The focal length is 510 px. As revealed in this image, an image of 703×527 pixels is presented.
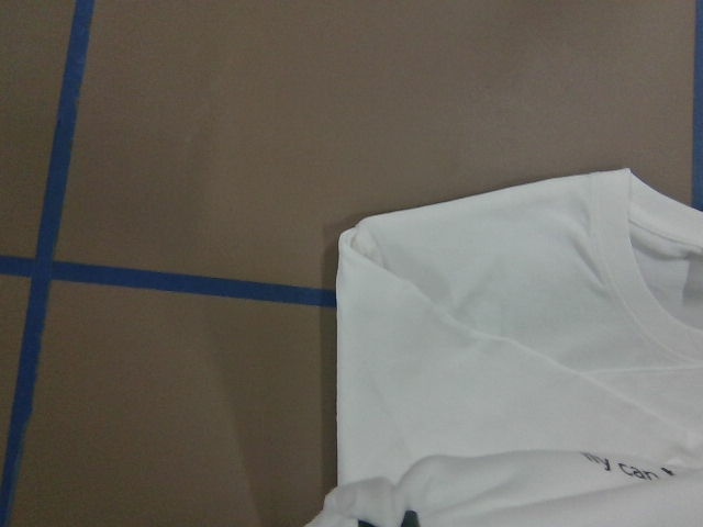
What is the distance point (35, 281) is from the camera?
26.8 cm

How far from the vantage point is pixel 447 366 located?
0.30 m

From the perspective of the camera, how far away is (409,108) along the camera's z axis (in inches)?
12.19

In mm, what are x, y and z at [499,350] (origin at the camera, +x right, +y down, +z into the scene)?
(88, 50, 305)

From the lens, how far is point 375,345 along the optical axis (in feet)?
0.96

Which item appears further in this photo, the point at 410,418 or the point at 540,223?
the point at 540,223

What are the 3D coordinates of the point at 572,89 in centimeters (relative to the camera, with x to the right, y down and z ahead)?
(14.3, -11.5, 33.0)

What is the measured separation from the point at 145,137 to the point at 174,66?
0.04 m

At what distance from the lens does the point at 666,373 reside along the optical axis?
322 mm

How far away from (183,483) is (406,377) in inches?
5.26

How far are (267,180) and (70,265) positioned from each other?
4.49 inches

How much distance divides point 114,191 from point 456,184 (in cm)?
19.5

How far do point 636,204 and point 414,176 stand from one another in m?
0.15

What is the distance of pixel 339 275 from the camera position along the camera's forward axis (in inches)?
11.44

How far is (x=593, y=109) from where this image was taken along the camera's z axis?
0.33m

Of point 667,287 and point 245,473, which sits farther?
point 667,287

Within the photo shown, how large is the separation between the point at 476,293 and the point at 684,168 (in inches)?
6.83

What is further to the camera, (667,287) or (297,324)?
(667,287)

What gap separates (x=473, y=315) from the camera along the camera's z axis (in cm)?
30.4

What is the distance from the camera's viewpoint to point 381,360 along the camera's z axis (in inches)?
11.48

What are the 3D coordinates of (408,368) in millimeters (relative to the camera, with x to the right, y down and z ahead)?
(32, 59, 294)
